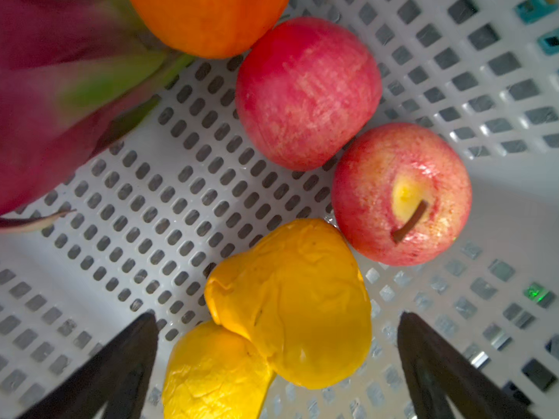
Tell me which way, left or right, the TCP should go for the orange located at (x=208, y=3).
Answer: left
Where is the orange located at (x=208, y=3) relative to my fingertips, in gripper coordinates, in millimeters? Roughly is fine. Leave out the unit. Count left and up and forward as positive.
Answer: (18, 96, 26)
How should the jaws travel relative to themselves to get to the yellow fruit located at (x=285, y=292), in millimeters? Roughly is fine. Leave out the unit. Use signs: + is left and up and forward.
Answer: (-4, 11, 5)
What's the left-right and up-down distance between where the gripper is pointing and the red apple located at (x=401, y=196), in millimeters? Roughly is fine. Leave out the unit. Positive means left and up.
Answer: (-50, 36)
